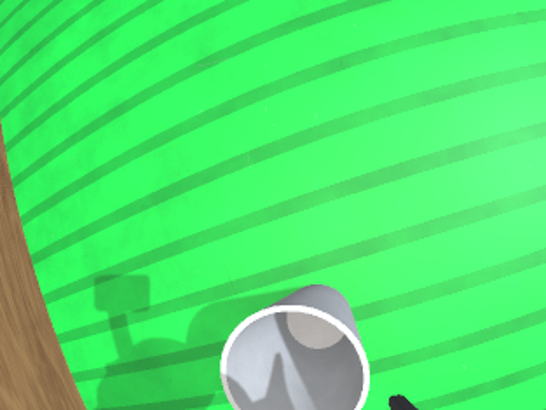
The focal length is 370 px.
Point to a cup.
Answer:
[297, 367]

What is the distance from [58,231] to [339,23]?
1.044ft

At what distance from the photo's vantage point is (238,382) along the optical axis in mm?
183

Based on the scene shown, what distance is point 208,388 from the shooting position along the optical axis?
0.957 feet

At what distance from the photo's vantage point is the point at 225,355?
17.4cm

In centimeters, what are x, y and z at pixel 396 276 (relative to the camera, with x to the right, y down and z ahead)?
(9.1, 5.0, 26.0)

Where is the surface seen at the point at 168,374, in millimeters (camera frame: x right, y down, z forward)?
(-94, 150, 301)

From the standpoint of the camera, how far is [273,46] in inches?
11.12

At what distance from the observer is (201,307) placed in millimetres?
293

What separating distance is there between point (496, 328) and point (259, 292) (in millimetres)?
190

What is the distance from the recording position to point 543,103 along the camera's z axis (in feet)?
0.770

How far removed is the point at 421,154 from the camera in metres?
0.257

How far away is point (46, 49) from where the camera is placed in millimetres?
339
